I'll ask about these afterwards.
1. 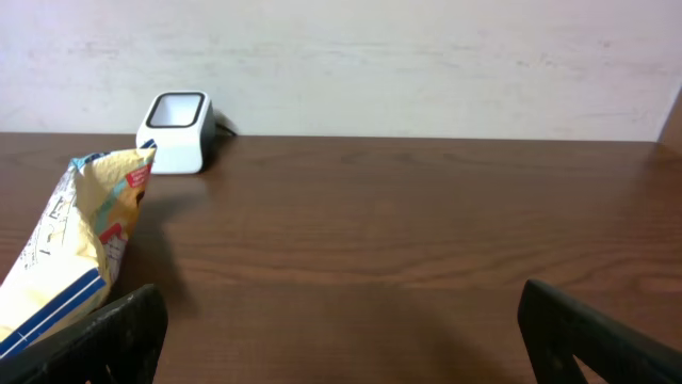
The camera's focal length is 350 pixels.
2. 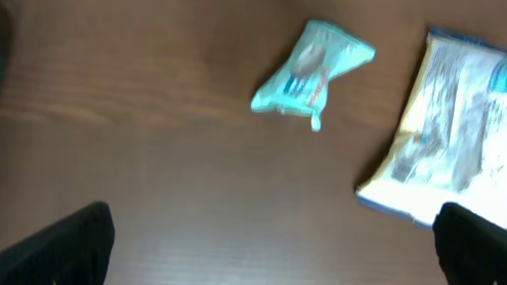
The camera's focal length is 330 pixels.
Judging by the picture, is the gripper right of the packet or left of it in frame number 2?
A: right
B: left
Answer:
B
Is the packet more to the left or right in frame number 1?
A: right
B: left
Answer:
B
